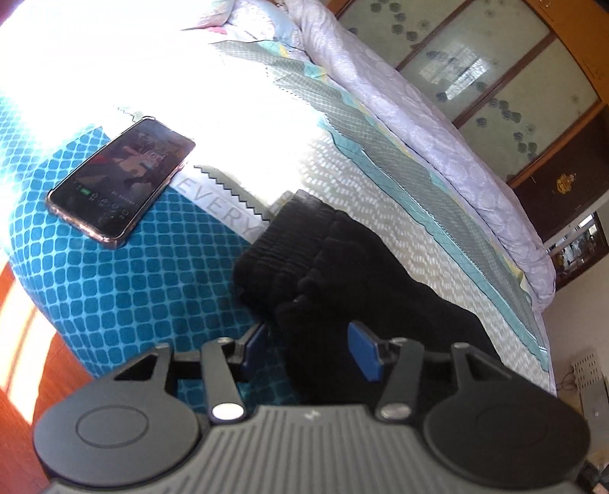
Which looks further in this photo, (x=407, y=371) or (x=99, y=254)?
(x=99, y=254)

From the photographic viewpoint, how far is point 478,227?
81.7cm

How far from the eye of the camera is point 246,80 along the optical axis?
0.404 m

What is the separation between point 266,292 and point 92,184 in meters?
0.151

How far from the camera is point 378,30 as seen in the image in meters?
1.582

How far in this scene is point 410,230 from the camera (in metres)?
0.458

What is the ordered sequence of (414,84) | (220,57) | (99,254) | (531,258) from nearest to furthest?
(99,254) < (220,57) < (531,258) < (414,84)

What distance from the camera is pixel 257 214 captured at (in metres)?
0.253

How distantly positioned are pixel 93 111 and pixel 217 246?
19.8 centimetres

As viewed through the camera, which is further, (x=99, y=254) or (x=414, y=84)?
(x=414, y=84)

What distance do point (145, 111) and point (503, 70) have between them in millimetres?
2384

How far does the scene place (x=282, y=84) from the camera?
0.487m

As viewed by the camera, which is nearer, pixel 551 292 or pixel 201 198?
pixel 201 198

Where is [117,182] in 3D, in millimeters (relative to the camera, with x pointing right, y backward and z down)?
(-144, -168, -59)

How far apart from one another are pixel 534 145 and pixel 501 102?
45.2cm

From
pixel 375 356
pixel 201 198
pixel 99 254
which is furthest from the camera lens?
pixel 201 198

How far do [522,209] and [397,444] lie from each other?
1.768 metres

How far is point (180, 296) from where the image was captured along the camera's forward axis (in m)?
0.165

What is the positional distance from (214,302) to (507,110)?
8.001 feet

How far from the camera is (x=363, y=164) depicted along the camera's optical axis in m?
0.494

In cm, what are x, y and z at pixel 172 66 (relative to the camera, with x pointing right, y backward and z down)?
(-20.6, -30.6, -28.8)

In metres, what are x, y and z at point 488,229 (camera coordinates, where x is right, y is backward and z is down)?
(0.710, -0.977, -0.132)

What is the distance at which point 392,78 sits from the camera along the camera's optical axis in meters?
1.125
